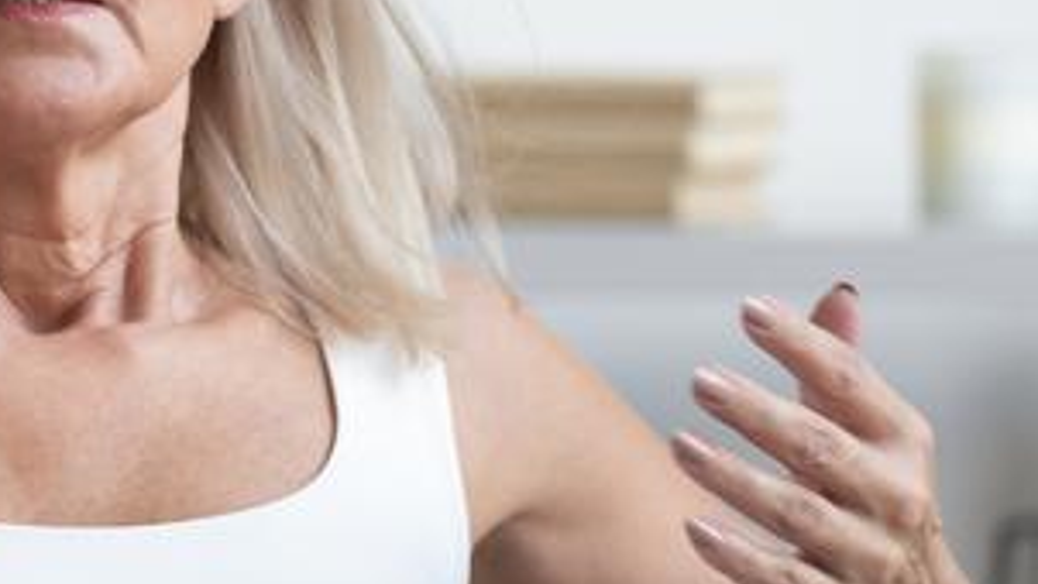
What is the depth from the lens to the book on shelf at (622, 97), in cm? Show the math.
Edge pixels: (464, 97), (781, 97)
Real size parallel to the image plane ≈ 30.9 cm
Size in the image = 781 - 464 = 317 px
Focal length ≈ 3830 px
Distance = focal length · real size / size in the image = 3830 · 30.9 / 317 = 373.3 cm
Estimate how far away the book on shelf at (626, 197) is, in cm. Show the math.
Edge pixels: (492, 191), (760, 198)
Real size parallel to the image plane ≈ 26.3 cm
Size in the image = √((760 - 492)² + (198 - 191)²) = 268 px
Distance = focal length · real size / size in the image = 3830 · 26.3 / 268 = 375.9 cm
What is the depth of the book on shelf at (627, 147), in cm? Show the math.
Edge pixels: (480, 133), (774, 154)
Real size parallel to the image plane ≈ 28.7 cm
Size in the image = √((774 - 480)² + (154 - 133)²) = 295 px
Distance = focal length · real size / size in the image = 3830 · 28.7 / 295 = 372.6 cm
